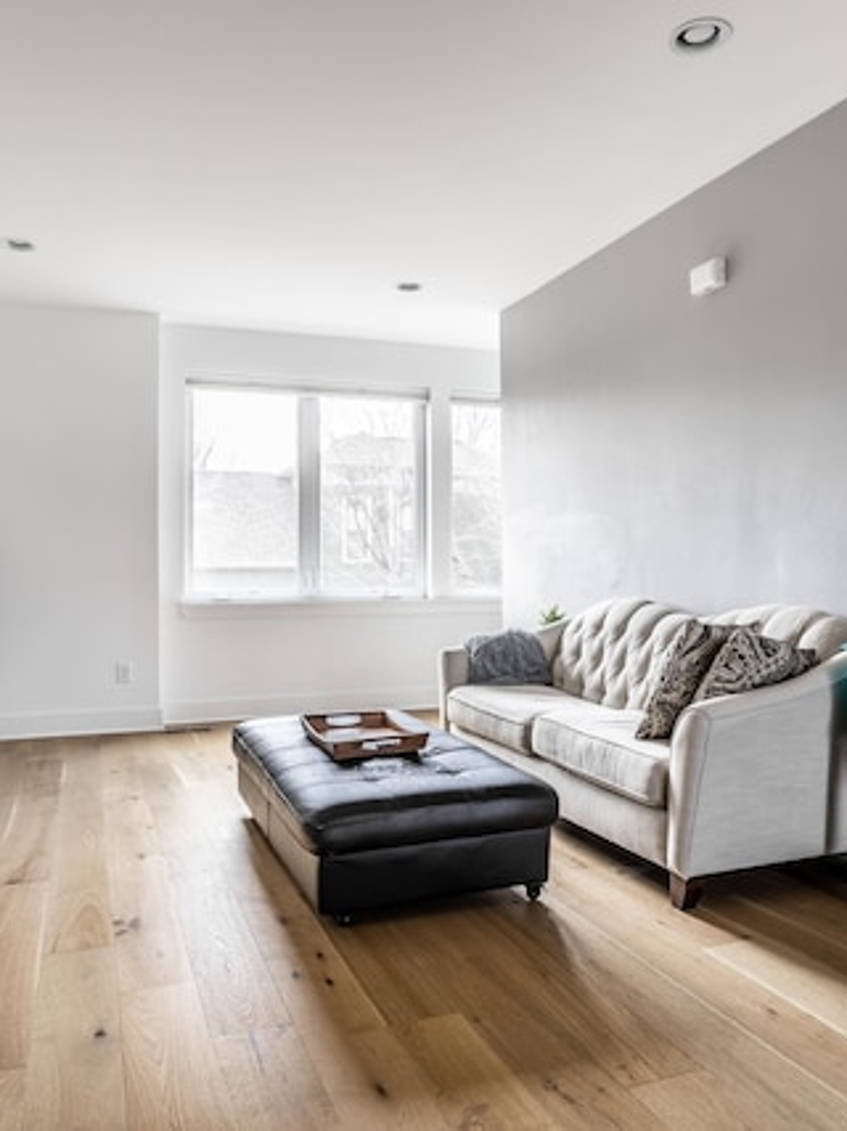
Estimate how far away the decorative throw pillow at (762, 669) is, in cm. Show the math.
Edges: (699, 686), (817, 660)
True size ≈ 39.0 cm
Apparent size = √((817 − 699)² + (686 − 660)²) = 121 px
Focal length ≈ 920 px
Depth = focal length × true size / apparent size = 920 × 39.0 / 121 = 296.5 cm
